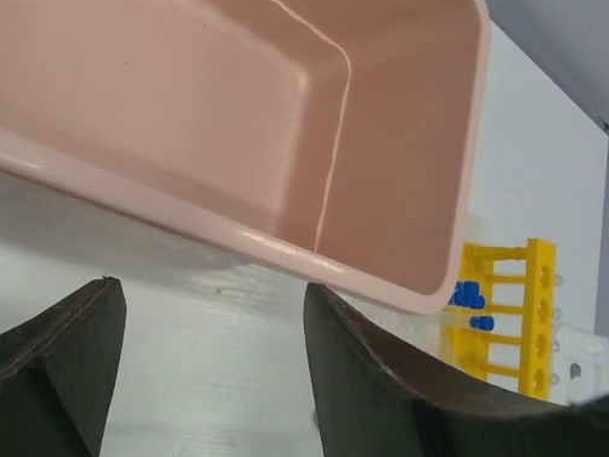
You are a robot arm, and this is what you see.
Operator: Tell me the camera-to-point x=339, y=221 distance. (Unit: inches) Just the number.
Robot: 15.0
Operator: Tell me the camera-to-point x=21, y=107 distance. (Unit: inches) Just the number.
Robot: 11.1
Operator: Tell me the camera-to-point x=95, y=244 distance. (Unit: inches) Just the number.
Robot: 12.4
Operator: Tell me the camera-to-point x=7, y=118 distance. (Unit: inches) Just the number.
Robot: 10.9
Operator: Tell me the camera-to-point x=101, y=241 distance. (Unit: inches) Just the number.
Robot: 12.5
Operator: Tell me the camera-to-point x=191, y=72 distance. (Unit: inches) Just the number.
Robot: 14.4
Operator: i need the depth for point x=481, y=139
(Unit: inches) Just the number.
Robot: 25.3
